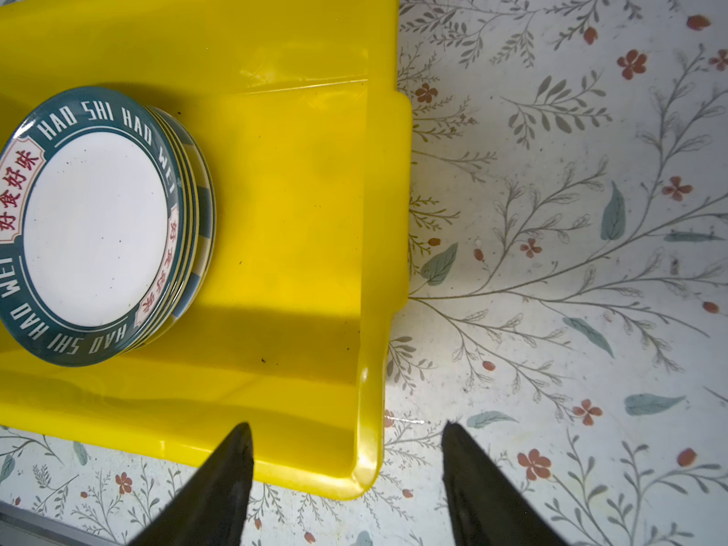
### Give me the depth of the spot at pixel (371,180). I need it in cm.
13.3 cm

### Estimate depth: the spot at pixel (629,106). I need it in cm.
20.2 cm

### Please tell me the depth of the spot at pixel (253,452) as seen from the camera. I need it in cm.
7.7 cm

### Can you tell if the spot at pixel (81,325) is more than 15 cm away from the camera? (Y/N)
Y

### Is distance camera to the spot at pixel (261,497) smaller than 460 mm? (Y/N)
Y

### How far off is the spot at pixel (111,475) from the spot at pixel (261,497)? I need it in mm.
152 mm

